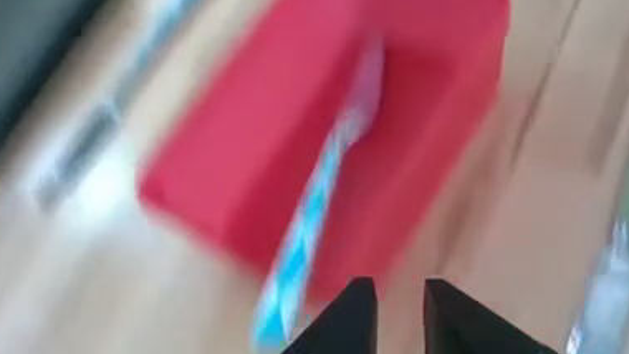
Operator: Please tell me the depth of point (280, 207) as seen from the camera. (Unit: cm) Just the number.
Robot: 31.9
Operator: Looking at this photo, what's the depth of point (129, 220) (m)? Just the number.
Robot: 0.354
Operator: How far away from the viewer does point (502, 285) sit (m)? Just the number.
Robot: 0.254
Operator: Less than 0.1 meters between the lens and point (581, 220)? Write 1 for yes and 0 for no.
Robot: 0
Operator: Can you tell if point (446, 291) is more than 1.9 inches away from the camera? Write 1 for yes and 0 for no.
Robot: 1
